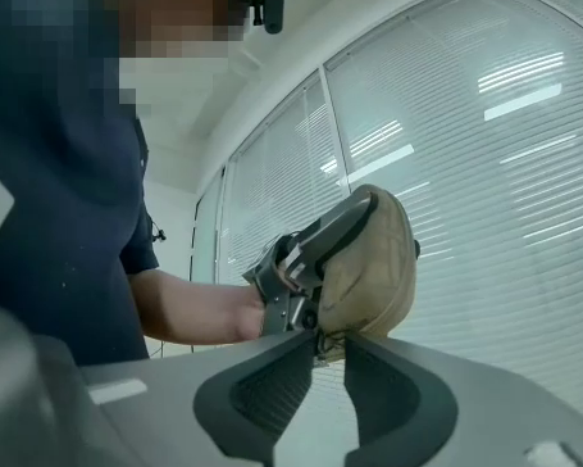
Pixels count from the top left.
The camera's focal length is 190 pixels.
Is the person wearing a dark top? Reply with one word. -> Yes
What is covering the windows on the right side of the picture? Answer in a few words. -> Horizontal slatted blinds
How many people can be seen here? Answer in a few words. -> Just one person
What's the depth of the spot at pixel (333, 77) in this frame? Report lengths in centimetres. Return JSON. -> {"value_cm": 83.8}
